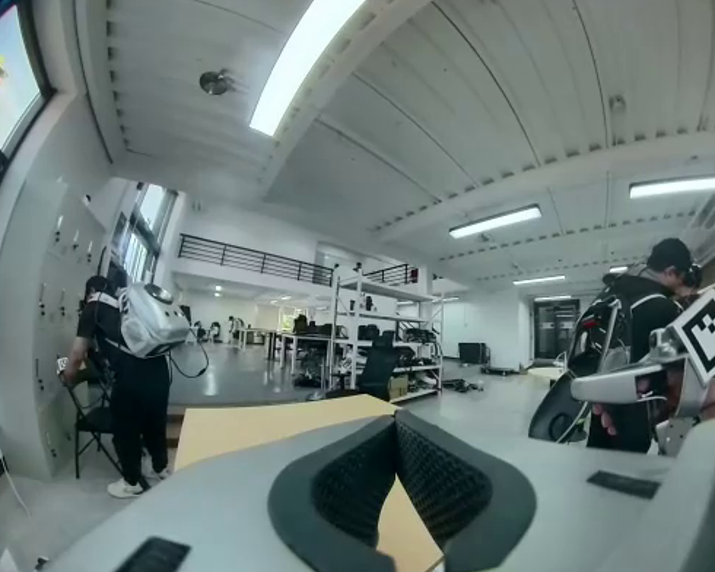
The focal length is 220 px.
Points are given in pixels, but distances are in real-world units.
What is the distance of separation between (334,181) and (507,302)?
197.60 inches

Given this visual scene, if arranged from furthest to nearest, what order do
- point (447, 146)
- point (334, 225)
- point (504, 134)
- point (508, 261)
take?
point (508, 261)
point (334, 225)
point (447, 146)
point (504, 134)

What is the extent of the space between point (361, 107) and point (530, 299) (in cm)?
598.9

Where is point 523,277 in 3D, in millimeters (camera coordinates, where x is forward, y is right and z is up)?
(4578, 4080, 281)

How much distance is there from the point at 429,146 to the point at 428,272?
2.874 meters

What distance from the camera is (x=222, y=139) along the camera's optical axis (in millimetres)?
1848

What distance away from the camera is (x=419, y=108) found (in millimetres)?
1449

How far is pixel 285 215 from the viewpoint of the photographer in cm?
283.9

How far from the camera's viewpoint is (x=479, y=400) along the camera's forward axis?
10.142 feet

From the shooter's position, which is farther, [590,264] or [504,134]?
[590,264]

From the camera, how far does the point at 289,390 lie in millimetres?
2774

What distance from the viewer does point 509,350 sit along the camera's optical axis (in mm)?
4705

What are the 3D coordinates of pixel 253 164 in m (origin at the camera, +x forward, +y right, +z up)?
(2.229, -1.160, 1.337)

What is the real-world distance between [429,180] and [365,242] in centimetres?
156.9

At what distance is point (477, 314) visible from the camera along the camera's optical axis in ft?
17.292

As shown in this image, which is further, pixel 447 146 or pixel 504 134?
pixel 447 146

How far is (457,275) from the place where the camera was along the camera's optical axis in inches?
191.87

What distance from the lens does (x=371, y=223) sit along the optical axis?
3.417m

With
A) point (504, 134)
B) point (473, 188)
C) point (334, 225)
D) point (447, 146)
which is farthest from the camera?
point (334, 225)

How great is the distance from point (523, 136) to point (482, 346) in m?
5.028

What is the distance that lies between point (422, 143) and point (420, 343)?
108.68 inches

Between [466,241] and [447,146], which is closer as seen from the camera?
[447,146]

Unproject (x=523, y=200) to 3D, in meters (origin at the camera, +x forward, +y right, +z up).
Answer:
(2.186, 1.977, 1.105)
